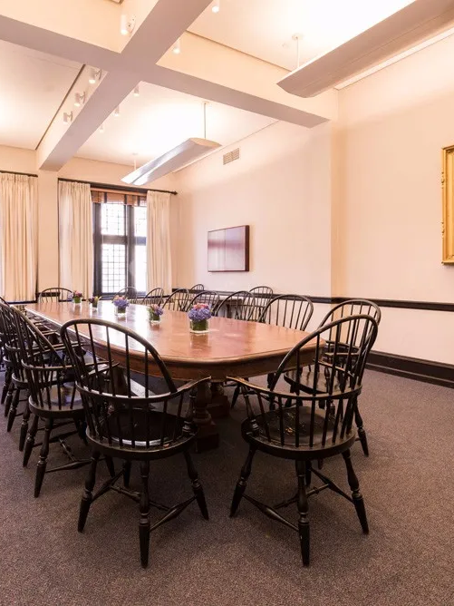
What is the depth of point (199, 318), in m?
2.404
